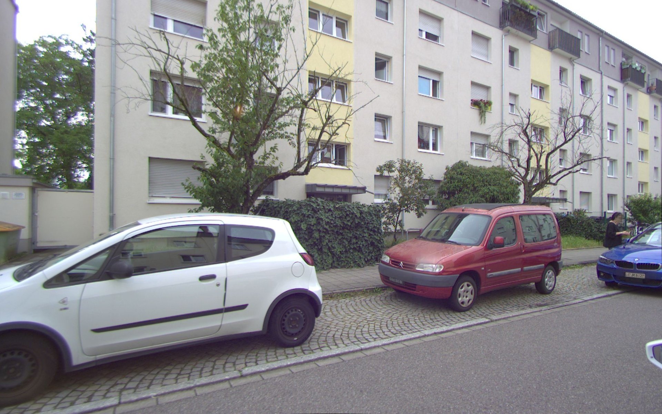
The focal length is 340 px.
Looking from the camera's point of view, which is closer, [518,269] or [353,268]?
[518,269]

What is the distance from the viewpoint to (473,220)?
310 inches

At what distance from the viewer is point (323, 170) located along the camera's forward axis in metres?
14.4

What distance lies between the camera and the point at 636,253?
282 inches

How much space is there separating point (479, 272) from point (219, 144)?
26.1ft

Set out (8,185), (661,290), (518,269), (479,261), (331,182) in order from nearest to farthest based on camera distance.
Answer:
(479,261) → (518,269) → (661,290) → (8,185) → (331,182)

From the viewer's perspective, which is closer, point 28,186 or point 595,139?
point 28,186

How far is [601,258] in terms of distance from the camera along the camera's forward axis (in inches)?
310

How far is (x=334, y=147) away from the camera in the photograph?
52.5 ft

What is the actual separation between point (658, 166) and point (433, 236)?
39.3m

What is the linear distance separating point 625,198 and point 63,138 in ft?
156

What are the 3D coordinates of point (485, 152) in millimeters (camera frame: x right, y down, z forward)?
(8941, -3232, 19990)

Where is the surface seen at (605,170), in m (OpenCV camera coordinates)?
(22.44, -3.12, 28.05)

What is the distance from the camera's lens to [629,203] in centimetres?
2388

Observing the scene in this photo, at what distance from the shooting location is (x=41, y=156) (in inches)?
1201

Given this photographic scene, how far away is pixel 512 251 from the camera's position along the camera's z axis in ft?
20.8

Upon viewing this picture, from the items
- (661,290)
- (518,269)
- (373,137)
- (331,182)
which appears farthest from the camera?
(373,137)

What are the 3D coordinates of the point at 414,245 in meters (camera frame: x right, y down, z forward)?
(1.45, 0.61, 6.05)

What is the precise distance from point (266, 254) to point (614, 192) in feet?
111

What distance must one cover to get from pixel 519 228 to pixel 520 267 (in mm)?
703

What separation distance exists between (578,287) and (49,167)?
36.7 metres

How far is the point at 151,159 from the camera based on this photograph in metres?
11.3

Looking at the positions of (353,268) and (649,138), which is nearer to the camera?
(353,268)
